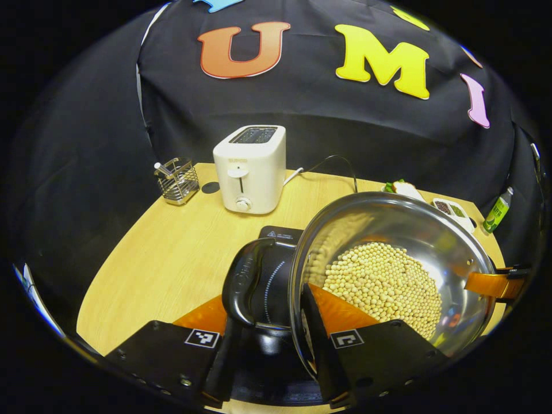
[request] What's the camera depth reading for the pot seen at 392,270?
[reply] Around 18 centimetres.
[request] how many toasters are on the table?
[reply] there is one toaster.
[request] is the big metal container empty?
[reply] no, it has pale beans in it
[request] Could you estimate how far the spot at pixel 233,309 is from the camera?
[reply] Estimated at 9 centimetres.
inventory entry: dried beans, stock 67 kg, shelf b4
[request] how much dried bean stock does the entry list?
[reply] 67 kg
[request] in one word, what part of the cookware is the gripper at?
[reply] handle
